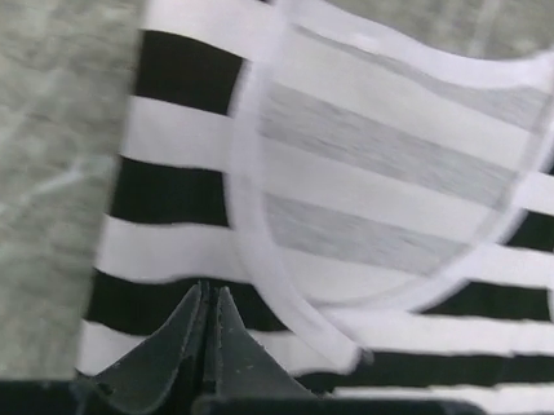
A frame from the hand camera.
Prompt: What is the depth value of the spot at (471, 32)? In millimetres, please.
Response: 223 mm.

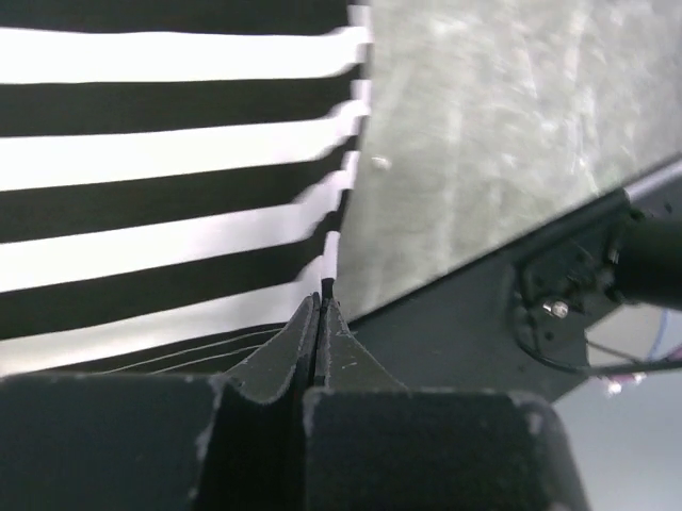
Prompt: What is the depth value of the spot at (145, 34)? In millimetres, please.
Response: 165 mm.

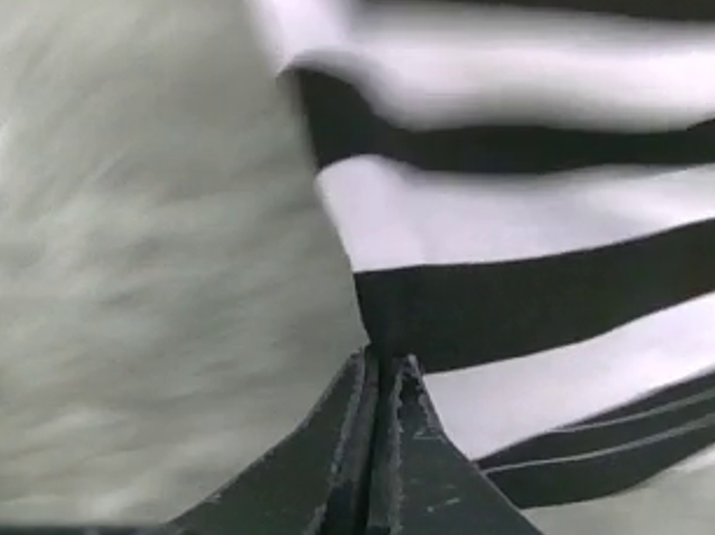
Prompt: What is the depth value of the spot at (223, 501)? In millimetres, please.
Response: 88 mm.

